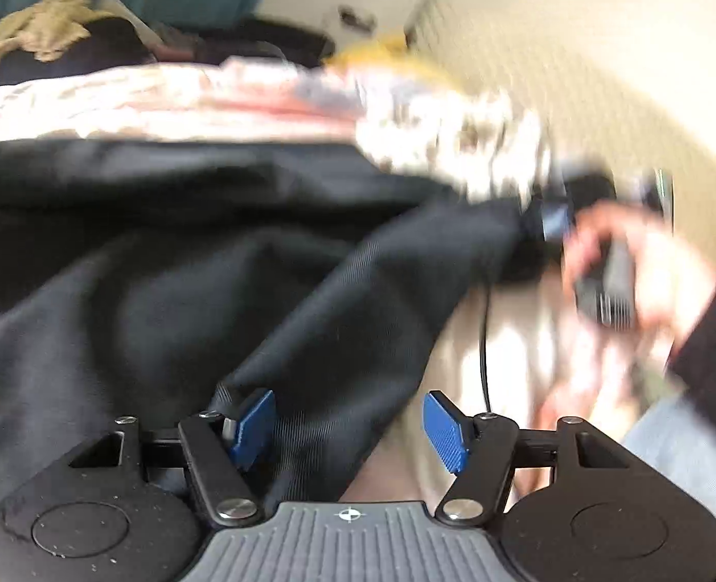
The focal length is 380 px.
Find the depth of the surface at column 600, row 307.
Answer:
8.9 inches.
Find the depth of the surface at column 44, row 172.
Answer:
6.2 inches.
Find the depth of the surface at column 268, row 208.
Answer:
9.7 inches.
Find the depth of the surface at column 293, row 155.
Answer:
15.5 inches.
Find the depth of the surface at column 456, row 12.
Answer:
42.2 inches.
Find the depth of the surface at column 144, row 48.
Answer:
37.4 inches.
